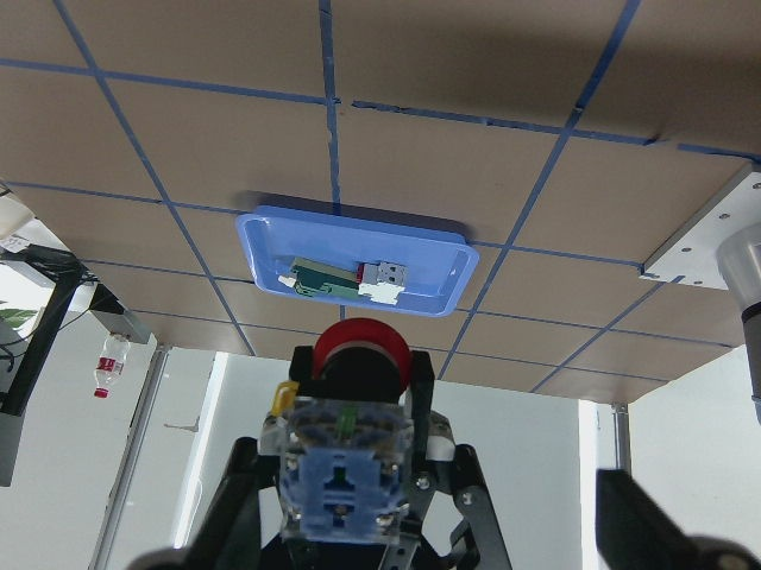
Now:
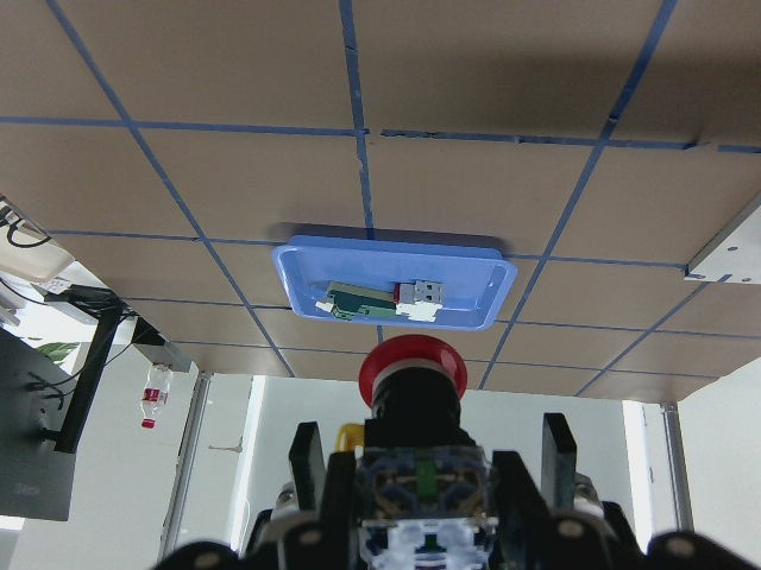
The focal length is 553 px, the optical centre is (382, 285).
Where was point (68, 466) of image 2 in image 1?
[14, 428]
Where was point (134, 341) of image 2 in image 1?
[92, 307]
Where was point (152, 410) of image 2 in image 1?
[106, 379]
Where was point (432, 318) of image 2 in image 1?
[393, 301]
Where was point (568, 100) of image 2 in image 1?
[537, 85]
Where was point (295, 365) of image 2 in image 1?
[256, 343]
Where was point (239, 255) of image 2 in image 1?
[203, 222]
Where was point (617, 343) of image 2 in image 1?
[574, 340]
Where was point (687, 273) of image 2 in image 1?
[643, 272]
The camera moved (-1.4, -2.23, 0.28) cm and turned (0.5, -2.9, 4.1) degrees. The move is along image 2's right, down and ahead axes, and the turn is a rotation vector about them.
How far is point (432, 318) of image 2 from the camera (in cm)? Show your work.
Same point in image 1: (393, 301)
Lens distortion: small
Corrected for the turn = (393, 301) rotated by (-0.5, 2.9, -4.1) degrees = (422, 304)
Shift in y = 304 - 318 = -14 px
Pixels from centre = 304 - 285 = 19 px
Depth = (focal length × move down - pixels from centre × move ahead) / shift = (553 × (-2.23) - 19 × 0.28) / (-14) = (-1233.19 - 5.32) / (-14) = -1238.51 / (-14) = 88.5 cm
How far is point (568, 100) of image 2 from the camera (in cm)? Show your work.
Same point in image 1: (537, 85)
Lens distortion: small
Corrected for the turn = (537, 85) rotated by (-0.5, 2.9, -4.1) degrees = (552, 76)
Shift in y = 76 - 100 = -24 px
Pixels from centre = 76 - 285 = -209 px
Depth = (focal length × move down - pixels from centre × move ahead) / shift = (553 × (-2.23) - (-209) × 0.28) / (-24) = (-1233.19 - (-58.52)) / (-24) = -1174.67 / (-24) = 48.9 cm
